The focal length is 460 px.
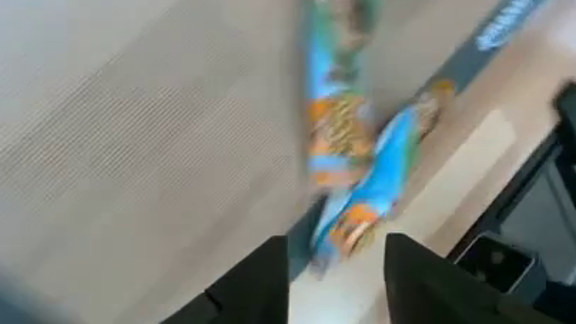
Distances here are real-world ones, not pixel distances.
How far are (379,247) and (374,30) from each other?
131 millimetres

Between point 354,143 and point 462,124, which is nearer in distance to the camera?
point 354,143

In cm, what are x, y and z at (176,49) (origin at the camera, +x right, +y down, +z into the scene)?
(-5.2, -5.2, 21.7)

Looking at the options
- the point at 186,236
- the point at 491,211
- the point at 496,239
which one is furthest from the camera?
the point at 491,211

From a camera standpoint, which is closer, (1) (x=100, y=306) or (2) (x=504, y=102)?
(1) (x=100, y=306)

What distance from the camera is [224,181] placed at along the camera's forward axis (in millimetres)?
238

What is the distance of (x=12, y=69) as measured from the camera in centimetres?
19.1

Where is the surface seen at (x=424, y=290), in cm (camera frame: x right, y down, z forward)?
(2.4, 2.2, 7.9)

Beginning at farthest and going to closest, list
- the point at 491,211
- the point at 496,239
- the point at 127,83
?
the point at 491,211 → the point at 496,239 → the point at 127,83

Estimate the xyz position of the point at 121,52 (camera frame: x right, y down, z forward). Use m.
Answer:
(-0.074, -0.049, 0.208)

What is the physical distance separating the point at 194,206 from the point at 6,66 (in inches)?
3.97

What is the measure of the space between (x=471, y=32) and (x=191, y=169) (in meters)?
0.193

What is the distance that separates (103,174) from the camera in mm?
213

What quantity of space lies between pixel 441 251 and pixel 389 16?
0.159 m

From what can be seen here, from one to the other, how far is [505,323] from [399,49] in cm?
22.7

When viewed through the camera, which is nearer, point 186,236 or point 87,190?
point 87,190

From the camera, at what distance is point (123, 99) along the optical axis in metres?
0.211

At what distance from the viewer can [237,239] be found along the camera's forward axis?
9.69 inches

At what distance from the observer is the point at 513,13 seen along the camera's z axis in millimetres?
302

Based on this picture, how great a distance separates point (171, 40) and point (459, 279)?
6.98 inches

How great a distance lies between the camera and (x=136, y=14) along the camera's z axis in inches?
8.16

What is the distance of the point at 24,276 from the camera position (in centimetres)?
20.6

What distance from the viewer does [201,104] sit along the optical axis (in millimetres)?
226
